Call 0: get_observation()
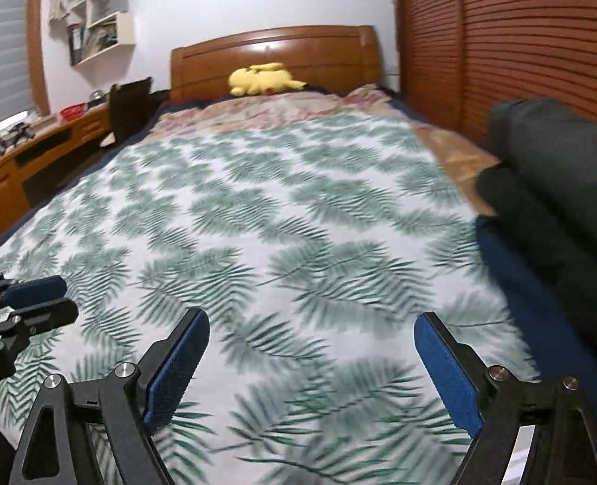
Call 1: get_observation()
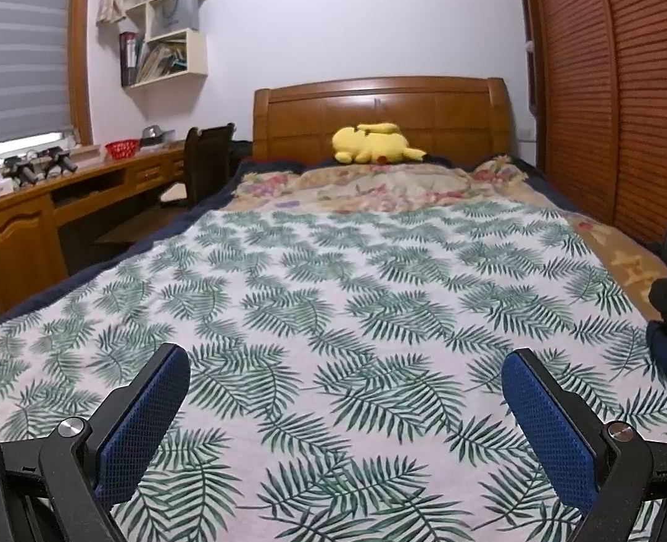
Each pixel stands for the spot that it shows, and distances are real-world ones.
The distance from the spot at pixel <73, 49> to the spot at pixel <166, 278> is 1757 millimeters.
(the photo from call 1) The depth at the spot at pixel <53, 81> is 1443 millimeters.
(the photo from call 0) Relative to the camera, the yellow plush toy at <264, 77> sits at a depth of 1519 millimeters.
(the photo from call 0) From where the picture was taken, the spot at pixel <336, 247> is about 392 millimeters away.
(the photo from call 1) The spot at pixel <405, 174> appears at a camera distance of 1629 millimeters.
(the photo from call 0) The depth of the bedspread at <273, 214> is 481 millimeters.
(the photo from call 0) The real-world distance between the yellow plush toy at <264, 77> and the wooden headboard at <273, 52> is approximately 276 millimeters.
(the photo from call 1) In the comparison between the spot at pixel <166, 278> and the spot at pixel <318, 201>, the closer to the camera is the spot at pixel <166, 278>.
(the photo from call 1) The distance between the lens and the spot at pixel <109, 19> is 1532 millimeters.
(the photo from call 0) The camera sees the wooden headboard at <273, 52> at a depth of 1589 millimeters.
